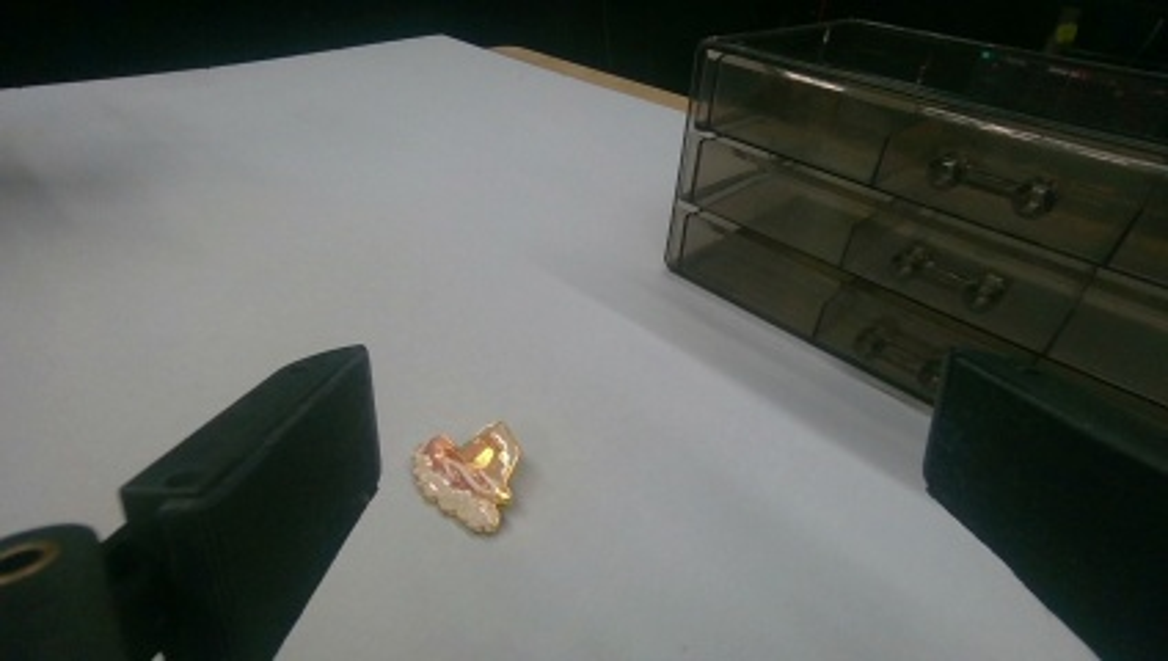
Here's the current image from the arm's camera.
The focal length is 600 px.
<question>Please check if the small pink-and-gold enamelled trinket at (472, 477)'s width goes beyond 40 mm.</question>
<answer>No.</answer>
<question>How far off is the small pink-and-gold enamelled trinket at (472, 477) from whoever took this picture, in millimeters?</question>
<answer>About 176 mm.</answer>
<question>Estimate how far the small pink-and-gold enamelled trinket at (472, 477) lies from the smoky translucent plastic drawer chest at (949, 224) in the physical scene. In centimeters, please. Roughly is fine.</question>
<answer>About 17 cm.</answer>
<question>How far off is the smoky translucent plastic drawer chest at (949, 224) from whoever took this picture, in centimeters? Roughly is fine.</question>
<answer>About 20 cm.</answer>
